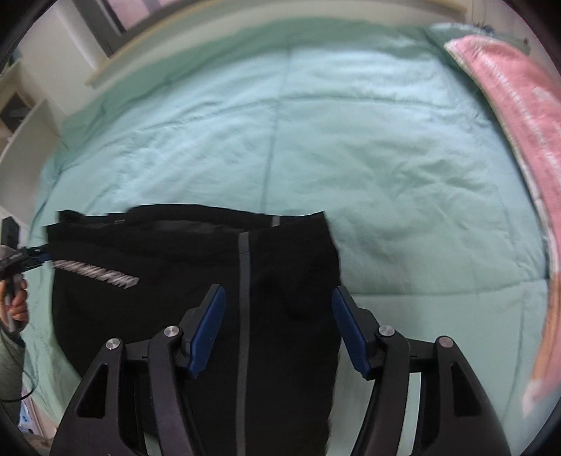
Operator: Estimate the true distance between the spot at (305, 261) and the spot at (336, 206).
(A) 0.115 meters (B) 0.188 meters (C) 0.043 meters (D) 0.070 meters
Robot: D
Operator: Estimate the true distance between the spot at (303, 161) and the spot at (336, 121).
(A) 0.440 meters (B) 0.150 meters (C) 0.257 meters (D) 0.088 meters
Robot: D
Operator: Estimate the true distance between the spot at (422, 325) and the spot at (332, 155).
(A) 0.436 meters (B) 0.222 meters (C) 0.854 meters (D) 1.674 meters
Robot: B
